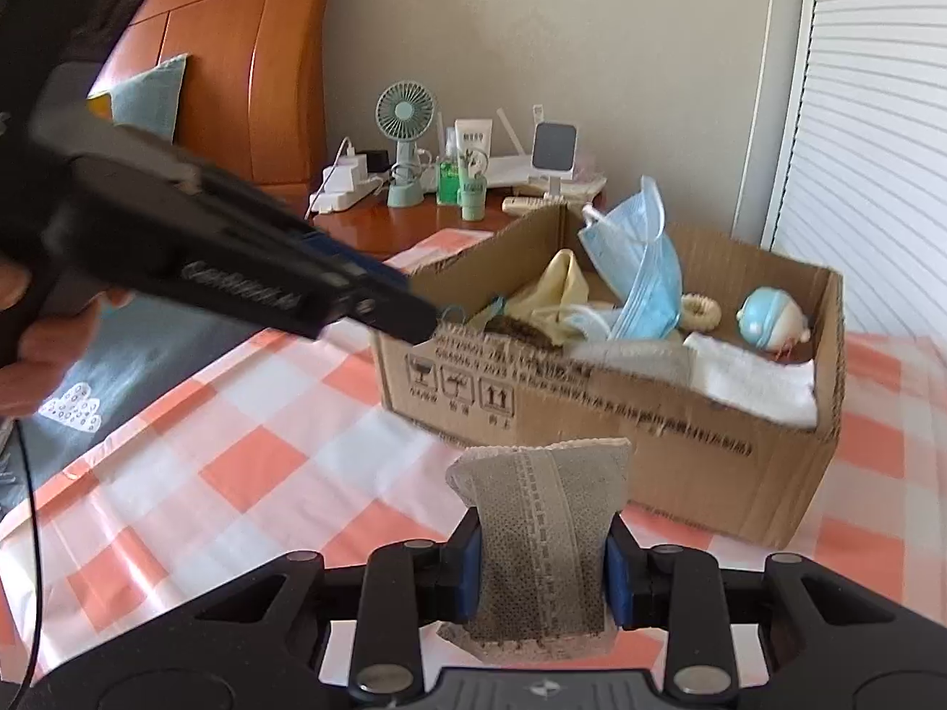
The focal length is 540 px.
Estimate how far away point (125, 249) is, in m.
0.09
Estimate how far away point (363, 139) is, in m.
0.96
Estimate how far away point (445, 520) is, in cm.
26.9
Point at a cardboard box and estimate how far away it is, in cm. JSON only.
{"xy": [709, 465], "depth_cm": 23.8}
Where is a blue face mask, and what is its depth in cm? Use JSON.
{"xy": [629, 246], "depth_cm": 36.1}
